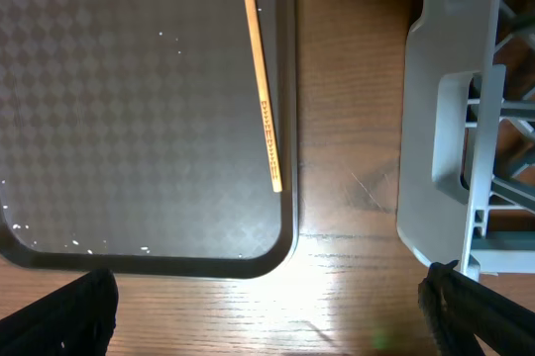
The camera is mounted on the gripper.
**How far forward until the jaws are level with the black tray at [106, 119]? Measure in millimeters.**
194 mm

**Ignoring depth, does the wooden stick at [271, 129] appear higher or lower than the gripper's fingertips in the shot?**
higher

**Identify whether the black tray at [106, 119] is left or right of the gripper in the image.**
left

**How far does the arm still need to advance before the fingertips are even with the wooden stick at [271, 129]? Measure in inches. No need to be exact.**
7 in

